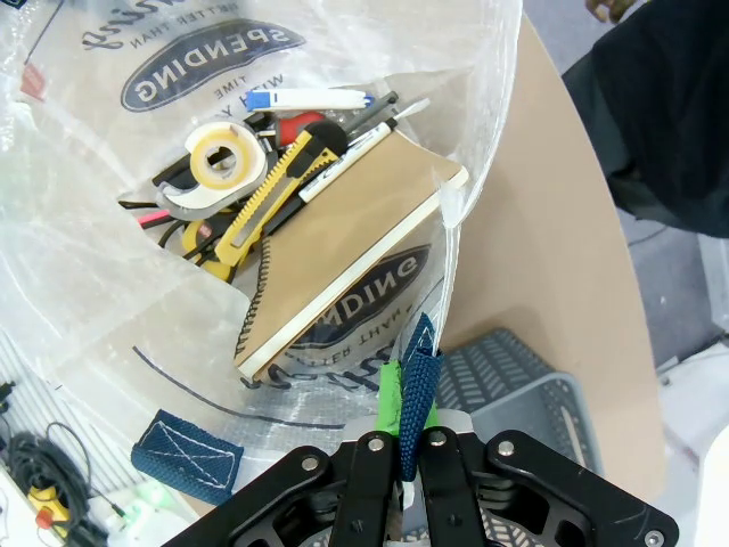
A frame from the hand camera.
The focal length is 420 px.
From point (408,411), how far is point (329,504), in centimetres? 3.3 cm.
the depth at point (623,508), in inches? 2.5 in.
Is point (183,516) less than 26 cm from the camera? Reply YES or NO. NO.
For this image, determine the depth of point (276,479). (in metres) 0.088 m.
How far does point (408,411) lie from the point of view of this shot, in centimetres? 10.8 cm.
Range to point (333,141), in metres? 0.210 m.
